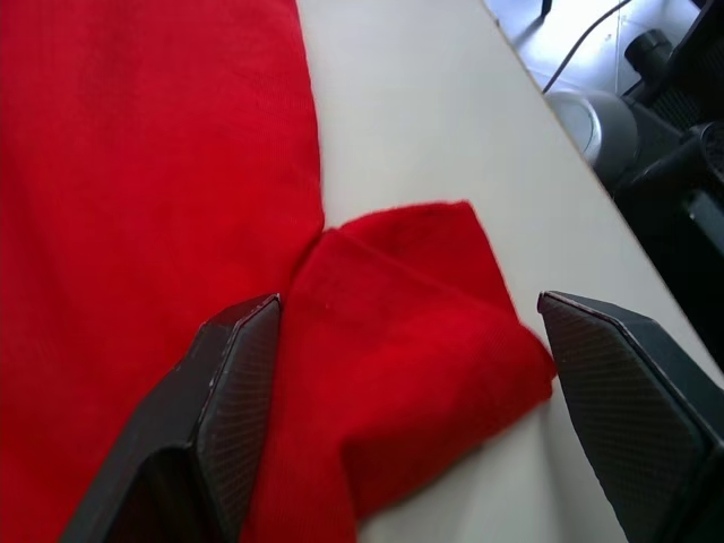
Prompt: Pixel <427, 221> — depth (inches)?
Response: about 4.7 in

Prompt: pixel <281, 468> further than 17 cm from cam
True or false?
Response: false

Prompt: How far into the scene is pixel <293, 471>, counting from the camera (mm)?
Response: about 81 mm

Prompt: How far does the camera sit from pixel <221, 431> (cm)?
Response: about 6.4 cm

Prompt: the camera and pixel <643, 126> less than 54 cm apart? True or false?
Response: true

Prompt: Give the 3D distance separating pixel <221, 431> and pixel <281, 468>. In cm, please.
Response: about 2.2 cm

